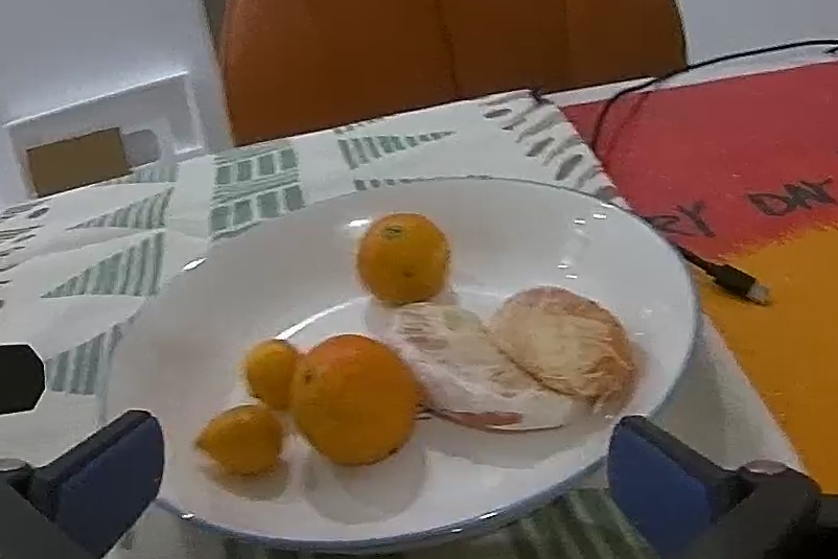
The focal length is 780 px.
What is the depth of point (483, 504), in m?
0.223
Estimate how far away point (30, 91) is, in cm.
170.4
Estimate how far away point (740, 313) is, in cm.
29.4
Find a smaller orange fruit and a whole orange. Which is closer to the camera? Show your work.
Smaller orange fruit: at (402, 259), depth ≈ 31.7 cm
Whole orange: at (350, 392), depth ≈ 24.0 cm
Comparison: 24.0 < 31.7
Closer to the camera: whole orange
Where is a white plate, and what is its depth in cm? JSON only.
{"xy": [281, 278], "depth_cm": 33.9}
